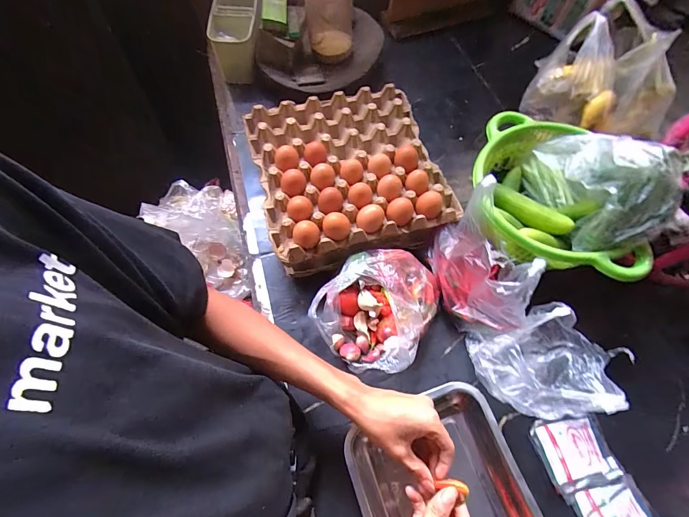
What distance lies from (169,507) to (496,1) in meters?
1.228

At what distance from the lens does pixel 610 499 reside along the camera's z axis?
426mm

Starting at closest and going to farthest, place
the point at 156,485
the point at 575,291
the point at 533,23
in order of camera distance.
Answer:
1. the point at 156,485
2. the point at 575,291
3. the point at 533,23

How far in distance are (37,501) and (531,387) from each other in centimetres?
45.5

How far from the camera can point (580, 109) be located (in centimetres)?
57.4

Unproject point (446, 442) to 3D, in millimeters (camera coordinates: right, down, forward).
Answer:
(111, 201, 362)

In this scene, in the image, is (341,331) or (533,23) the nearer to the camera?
(341,331)

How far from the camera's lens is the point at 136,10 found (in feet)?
2.032

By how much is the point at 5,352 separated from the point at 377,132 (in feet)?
1.836

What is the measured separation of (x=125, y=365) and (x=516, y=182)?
59.3 cm

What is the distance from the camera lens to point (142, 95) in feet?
2.587

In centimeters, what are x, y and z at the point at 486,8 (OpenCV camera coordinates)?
(39.3, -69.2, 91.2)

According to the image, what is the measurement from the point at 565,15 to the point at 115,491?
3.863ft

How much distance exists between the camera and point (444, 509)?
1.152 feet

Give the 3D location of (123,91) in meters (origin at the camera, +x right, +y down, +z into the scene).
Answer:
(-0.527, -0.398, 0.785)

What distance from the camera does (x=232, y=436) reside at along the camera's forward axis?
0.279m

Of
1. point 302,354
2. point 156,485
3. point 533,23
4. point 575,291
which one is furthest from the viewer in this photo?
point 533,23

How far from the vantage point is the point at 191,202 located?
2.291 feet

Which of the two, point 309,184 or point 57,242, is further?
point 309,184

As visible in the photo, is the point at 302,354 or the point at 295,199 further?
the point at 295,199

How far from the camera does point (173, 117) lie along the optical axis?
2.722ft

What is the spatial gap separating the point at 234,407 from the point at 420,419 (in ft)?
0.642

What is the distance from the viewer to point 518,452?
0.479 m
